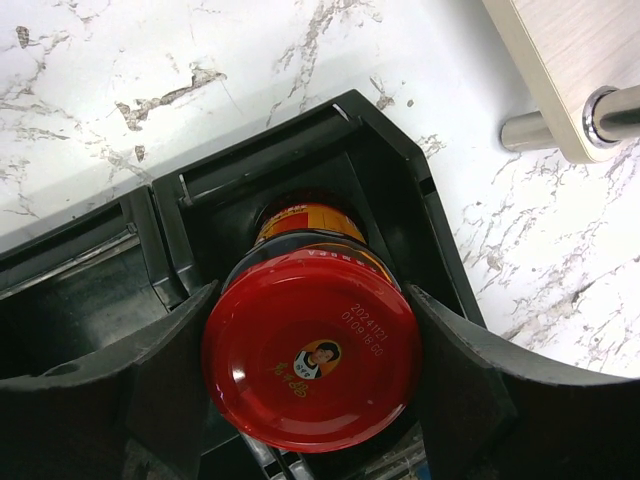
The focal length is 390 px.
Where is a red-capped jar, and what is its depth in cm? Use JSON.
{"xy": [312, 354], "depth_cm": 11.0}
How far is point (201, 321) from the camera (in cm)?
11.4
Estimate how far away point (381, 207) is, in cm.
23.4
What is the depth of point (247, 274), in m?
0.108
